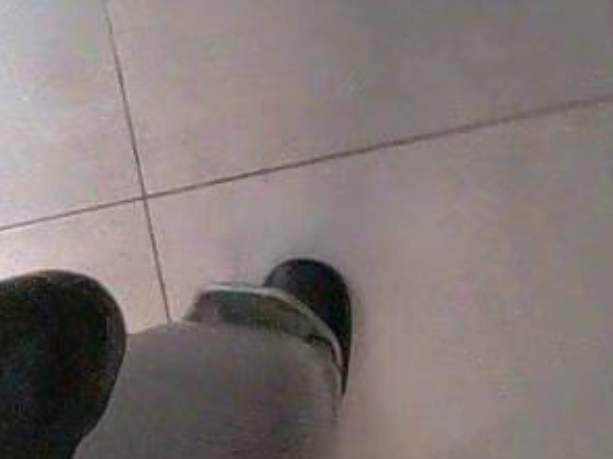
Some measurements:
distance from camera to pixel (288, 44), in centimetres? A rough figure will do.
Pixel (288, 44) sits about 60 centimetres away.

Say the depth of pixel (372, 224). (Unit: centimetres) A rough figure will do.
60 centimetres, roughly.

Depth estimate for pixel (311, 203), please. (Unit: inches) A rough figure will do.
The depth is 24 inches.

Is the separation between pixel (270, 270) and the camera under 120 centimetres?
yes

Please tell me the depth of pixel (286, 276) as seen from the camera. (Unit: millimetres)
Looks like 591 millimetres.

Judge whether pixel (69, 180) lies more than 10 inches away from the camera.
yes

